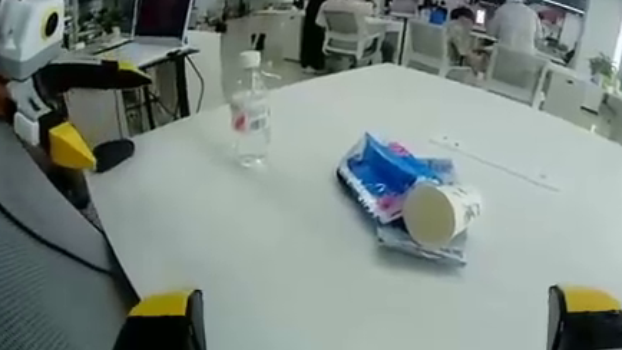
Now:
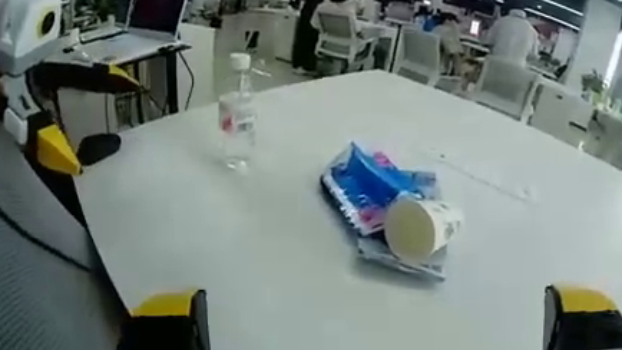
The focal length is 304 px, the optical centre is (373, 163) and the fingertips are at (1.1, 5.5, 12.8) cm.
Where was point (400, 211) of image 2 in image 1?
[419, 197]
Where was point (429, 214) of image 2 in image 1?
[449, 198]
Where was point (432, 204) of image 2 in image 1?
[450, 189]
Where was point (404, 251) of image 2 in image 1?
[425, 237]
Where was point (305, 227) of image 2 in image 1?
[322, 218]
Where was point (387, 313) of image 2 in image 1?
[405, 299]
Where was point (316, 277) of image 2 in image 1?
[336, 267]
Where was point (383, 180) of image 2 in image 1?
[400, 167]
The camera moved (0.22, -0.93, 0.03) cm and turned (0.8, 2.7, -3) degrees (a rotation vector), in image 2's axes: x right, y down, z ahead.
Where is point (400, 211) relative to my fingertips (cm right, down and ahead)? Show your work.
In image 1: (419, 197)
Lens distortion: small
Without the rotation = (419, 197) rotated by (-0.8, -2.7, 3) degrees = (403, 203)
Disparity in y = 203 - 211 = -8 px, too small to triangulate
Depth ≈ 33.5 cm
Right of the camera = (x - centre x) · depth / focal length = (400 - 373) · 33.5 / 304 = 3.0 cm
Down from the camera = (y - centre y) · depth / focal length = (211 - 163) · 33.5 / 304 = 5.3 cm
Offset = (right, down, depth) - fingertips = (3.0, 5.3, 33.5) - (1.1, 5.5, 12.8) = (1.9, -0.2, 20.7) cm
Between the fingers? no
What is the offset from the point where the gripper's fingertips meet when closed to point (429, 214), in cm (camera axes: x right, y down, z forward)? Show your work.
In image 1: (449, 198)
Lens distortion: too large to triangulate
Depth ≈ 31.0 cm
Right of the camera ≈ 5.9 cm
Down from the camera ≈ 5.3 cm
Offset = (right, down, depth) - fingertips = (5.9, 5.3, 31.0) - (1.1, 5.5, 12.8) = (4.8, -0.2, 18.2) cm
Between the fingers? no
